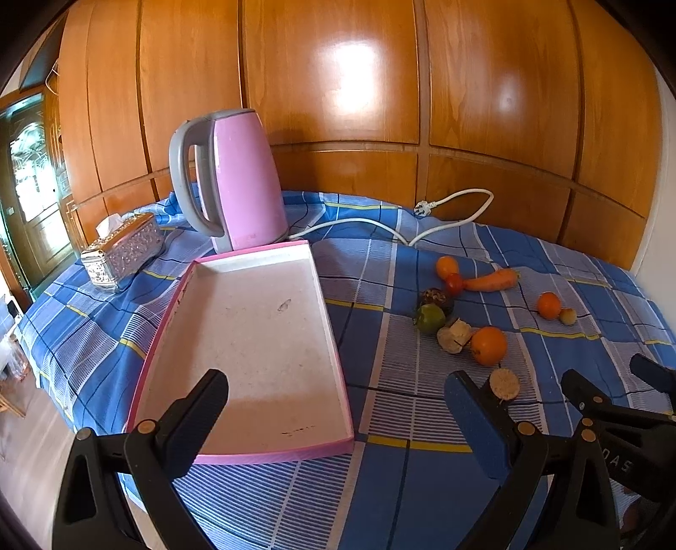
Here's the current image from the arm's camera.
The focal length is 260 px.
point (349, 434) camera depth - 15 cm
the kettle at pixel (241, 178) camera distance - 34 cm
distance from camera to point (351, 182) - 52 cm
